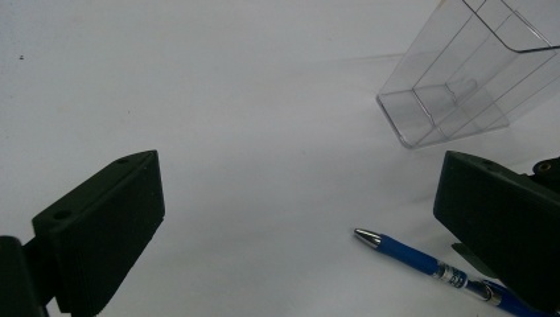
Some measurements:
Q1. Roughly how far is the point at (287,180) from the point at (402,202) in the actual scene?
A1. 8.7 centimeters

Q2. Estimate the real-world distance between the point at (540,136) and the point at (350,209).
A2. 21.9 centimeters

Q3. the point at (350,209) further than 9 centimeters from cam
Reply YES or NO.
A3. YES

Q4. i need the depth for the point at (268,272)
A4. 17.2 centimeters

Q5. Which is more close to camera, the point at (402,202) or the point at (540,136)?
A5. the point at (402,202)

Q6. Report the depth value at the point at (328,210).
A6. 19.8 centimeters

Q7. Distance, the point at (268,272) to the point at (328,210)?
A7. 5.8 centimeters

